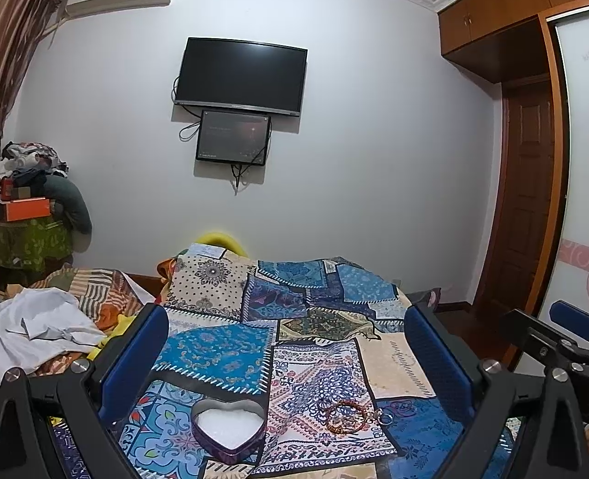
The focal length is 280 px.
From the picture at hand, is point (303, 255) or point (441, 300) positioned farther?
point (441, 300)

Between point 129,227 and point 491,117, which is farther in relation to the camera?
point 491,117

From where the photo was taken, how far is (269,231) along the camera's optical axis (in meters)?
1.705

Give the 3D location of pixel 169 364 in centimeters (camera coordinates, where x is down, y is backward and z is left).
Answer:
(21.1, -40.9, 20.7)

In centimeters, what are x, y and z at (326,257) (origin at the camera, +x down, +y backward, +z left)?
(11.4, -180.6, -20.8)

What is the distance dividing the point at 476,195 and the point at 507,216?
318 millimetres

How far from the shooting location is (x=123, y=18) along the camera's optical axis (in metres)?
1.191

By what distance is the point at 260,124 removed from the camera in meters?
1.475

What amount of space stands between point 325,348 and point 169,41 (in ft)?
6.023

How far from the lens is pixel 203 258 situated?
2.783 feet

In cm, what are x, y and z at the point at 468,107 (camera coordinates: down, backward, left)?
(-102.1, -174.7, -138.6)

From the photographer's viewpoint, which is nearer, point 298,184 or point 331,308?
point 331,308

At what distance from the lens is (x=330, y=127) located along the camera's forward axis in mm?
1616

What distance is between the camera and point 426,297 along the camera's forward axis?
5.674 ft

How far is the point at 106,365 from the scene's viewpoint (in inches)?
2.60

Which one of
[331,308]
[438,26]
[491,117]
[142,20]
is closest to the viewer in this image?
[331,308]

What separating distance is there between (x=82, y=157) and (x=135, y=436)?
176.9 cm

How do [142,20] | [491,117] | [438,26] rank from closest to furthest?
[142,20]
[438,26]
[491,117]

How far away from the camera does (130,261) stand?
5.208 ft

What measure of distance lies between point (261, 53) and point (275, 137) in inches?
20.69

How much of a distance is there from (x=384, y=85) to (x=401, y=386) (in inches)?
70.61

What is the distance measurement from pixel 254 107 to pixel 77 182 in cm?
123.4

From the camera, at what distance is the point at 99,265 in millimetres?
1548
